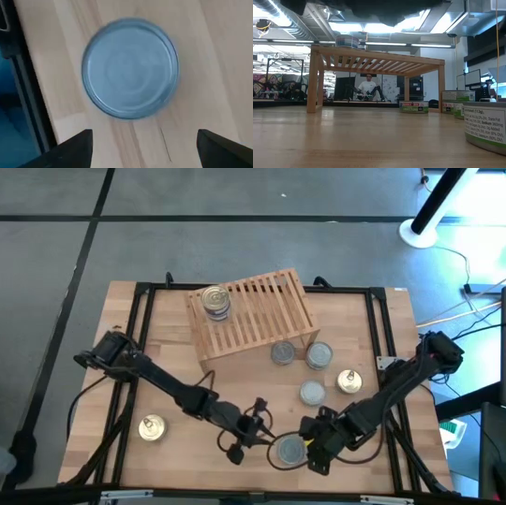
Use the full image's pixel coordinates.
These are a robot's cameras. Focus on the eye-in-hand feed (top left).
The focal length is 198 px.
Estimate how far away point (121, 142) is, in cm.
21.9
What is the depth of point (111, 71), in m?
0.180
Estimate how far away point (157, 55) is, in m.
0.167
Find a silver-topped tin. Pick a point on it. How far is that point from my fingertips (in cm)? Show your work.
Where the fingertips would meet: pixel (148, 139), depth ≈ 10.9 cm
Silver-topped tin: pixel (130, 68), depth ≈ 17.6 cm
Ahead = object depth − fingertip depth = 17.6 − 10.9 = 6.7 cm
Right of the fingertips ≈ -1.0 cm
Down from the fingertips ≈ -5.2 cm
Straight-line distance = √(ahead² + right² + down²) = √(6.7² + (-1.0)² + (-5.2)²) = 8.5 cm
